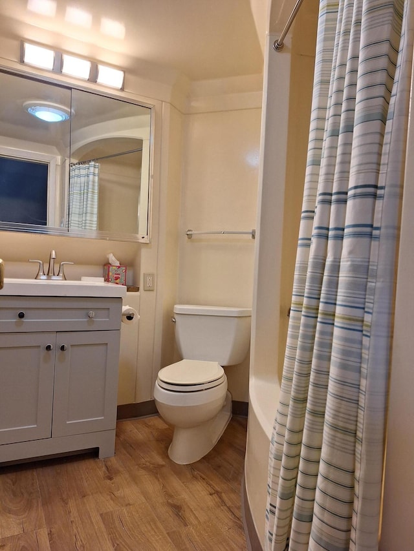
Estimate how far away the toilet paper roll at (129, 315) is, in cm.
206.1
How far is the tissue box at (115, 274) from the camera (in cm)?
241.0
